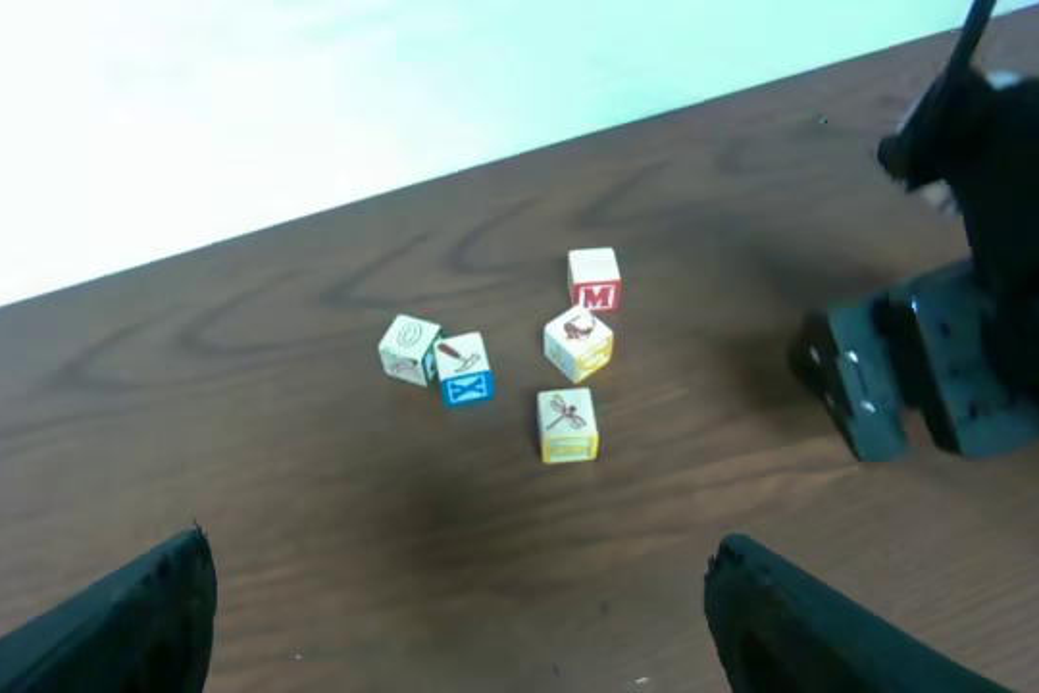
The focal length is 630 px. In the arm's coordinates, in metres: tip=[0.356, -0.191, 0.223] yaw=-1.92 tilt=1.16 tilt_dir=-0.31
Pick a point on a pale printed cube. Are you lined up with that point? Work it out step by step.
Pale printed cube: at (580, 337)
Where the gripper would land if lowered vertically: below the image
Error right in the image ≈ 0.056 m
Error up in the image ≈ 0.212 m
Image right, in the arm's axes = (cos(yaw), sin(yaw)) = (cos(-1.92), sin(-1.92)) = (-0.342, -0.940)
Image up, in the arm's axes = (-sin(yaw), cos(yaw)) = (0.940, -0.342)
Move = error right * image right + error up * image up = 0.056 * (-0.342, -0.940) + 0.212 * (0.940, -0.342) = (0.180, -0.125) m
Target = tip + move = (0.356, -0.191) + (0.180, -0.125) = (0.536, -0.316) m
Length of the move = sqrt(0.180^2 + (-0.125)^2) = 0.219 m
Lined up (within 0.02 m)? 0.219 >= 0.02, so no
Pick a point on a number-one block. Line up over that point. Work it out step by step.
Number-one block: at (597, 289)
Where the gripper would land if lowered vertically: below the image
Error right in the image ≈ 0.072 m
Error up in the image ≈ 0.255 m
Image right, in the arm's axes = (cos(yaw), sin(yaw)) = (cos(-1.92), sin(-1.92)) = (-0.342, -0.940)
Image up, in the arm's axes = (-sin(yaw), cos(yaw)) = (0.940, -0.342)
Move = error right * image right + error up * image up = 0.072 * (-0.342, -0.940) + 0.255 * (0.940, -0.342) = (0.215, -0.155) m
Target = tip + move = (0.356, -0.191) + (0.215, -0.155) = (0.571, -0.346) m
Length of the move = sqrt(0.215^2 + (-0.155)^2) = 0.265 m
Lined up to begin with (within 0.02 m)? 0.265 >= 0.02, so no
